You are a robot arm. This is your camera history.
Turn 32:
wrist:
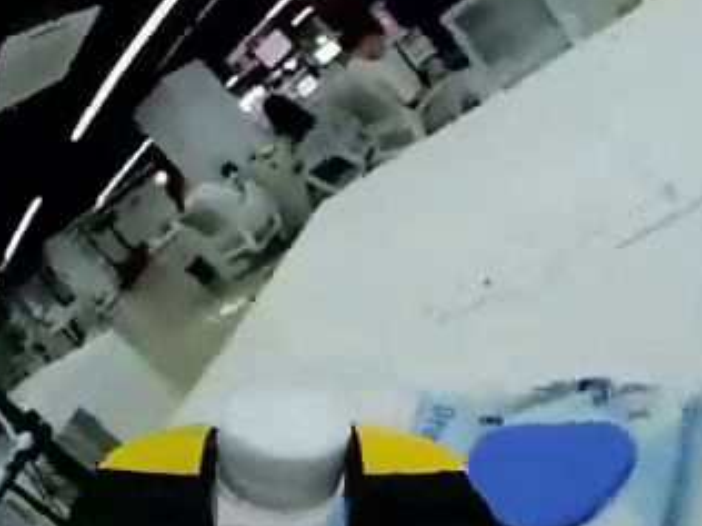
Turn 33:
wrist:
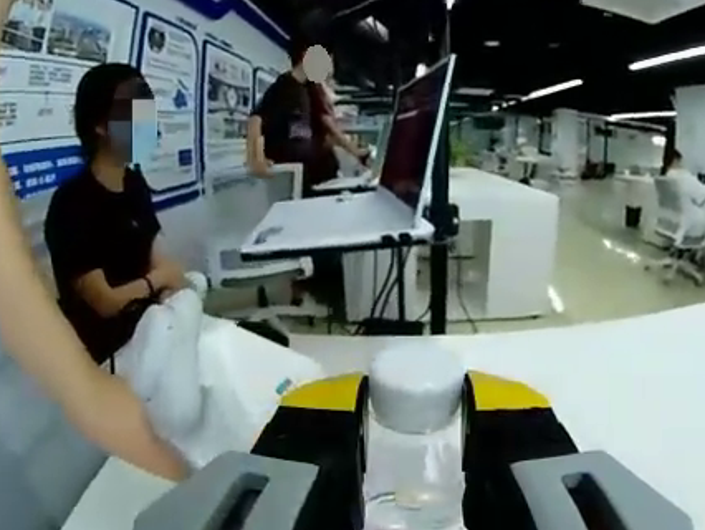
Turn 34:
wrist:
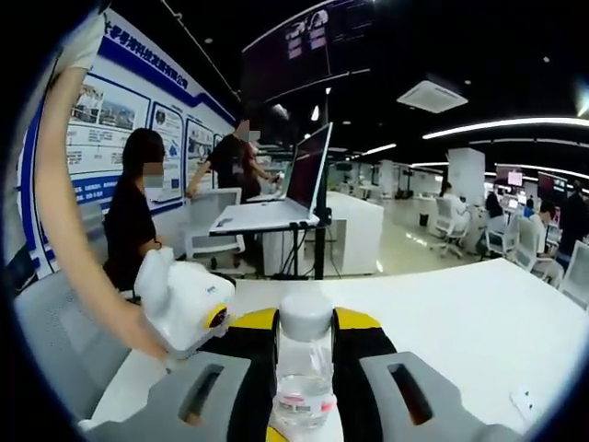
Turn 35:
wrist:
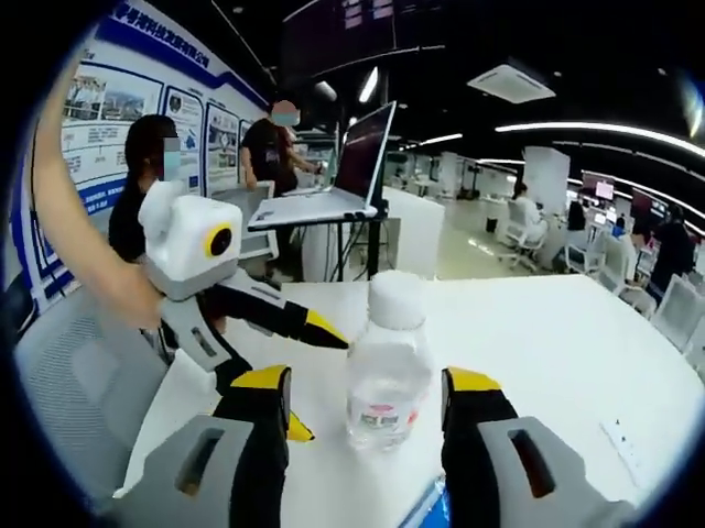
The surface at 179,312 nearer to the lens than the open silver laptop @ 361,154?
Yes.
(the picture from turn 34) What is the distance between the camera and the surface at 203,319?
~0.11 m.
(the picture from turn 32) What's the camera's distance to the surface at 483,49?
~1.65 m.
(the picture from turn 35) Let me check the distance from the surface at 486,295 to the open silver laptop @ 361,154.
~0.44 m.
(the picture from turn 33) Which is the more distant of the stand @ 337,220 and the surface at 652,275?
The surface at 652,275.
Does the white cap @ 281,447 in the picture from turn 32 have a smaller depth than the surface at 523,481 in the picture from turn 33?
No.
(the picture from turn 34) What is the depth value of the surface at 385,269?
~2.19 m.
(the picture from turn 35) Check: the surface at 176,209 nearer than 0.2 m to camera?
Yes.
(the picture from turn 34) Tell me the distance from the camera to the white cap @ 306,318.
~0.10 m.
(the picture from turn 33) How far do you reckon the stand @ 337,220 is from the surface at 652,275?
~3.10 m.
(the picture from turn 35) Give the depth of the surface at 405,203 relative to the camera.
~1.80 m.
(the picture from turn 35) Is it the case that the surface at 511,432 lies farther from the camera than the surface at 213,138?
No.
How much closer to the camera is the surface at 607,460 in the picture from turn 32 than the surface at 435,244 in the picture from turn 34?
2.60 m.
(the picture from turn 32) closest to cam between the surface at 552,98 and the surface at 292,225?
The surface at 552,98.
